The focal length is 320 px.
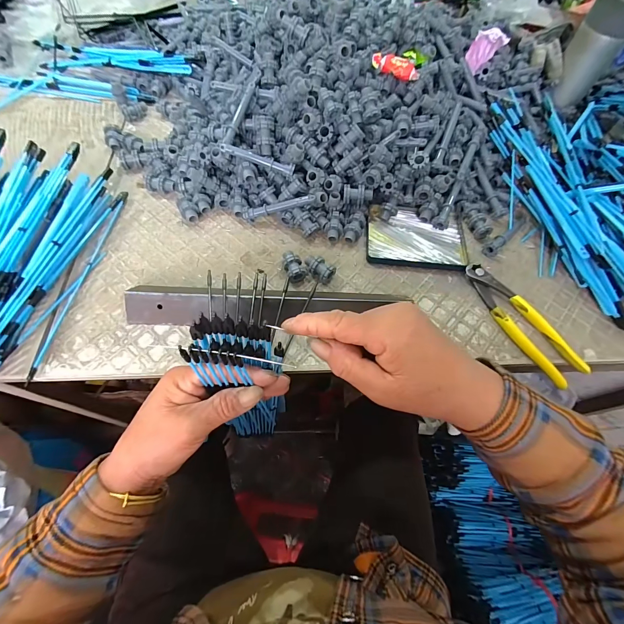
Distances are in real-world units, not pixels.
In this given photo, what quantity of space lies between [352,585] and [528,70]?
74.3 centimetres

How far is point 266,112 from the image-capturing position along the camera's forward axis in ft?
1.43

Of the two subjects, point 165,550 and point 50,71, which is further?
point 50,71

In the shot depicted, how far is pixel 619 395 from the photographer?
717 millimetres

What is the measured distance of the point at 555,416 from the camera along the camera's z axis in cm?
21.0

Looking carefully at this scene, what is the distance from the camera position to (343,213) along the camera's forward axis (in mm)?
432

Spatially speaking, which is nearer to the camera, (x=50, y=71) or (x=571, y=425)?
(x=571, y=425)

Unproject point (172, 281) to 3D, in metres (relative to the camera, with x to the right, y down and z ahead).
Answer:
(-0.168, -0.037, 0.387)

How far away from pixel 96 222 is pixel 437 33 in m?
0.56

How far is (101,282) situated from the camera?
382 mm

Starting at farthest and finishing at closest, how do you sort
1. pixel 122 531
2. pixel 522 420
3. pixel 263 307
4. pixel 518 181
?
1. pixel 518 181
2. pixel 263 307
3. pixel 122 531
4. pixel 522 420

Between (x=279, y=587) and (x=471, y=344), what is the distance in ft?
1.01

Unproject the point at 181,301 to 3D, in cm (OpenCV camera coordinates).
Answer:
(-14.2, -1.1, 35.0)

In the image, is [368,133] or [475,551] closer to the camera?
[368,133]

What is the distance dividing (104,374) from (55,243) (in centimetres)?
16.6

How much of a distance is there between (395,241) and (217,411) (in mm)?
319

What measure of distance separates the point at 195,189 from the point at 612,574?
529 mm

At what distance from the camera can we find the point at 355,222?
421mm

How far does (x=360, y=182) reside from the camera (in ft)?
1.39

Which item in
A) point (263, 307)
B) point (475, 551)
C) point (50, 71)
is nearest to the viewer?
point (263, 307)

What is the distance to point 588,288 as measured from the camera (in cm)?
39.9

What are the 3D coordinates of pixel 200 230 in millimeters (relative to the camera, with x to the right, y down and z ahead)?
(-147, -107, 424)

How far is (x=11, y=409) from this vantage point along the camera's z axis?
86.3 centimetres
